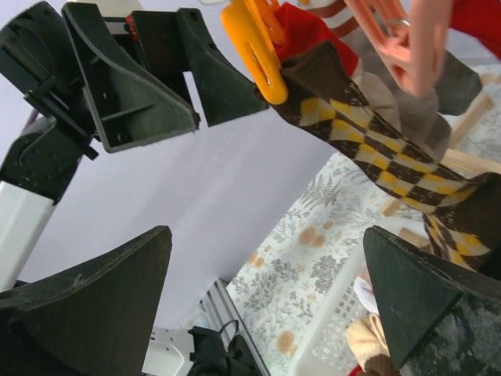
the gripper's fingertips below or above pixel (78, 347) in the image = above
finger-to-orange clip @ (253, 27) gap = 104mm
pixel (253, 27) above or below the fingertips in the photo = above
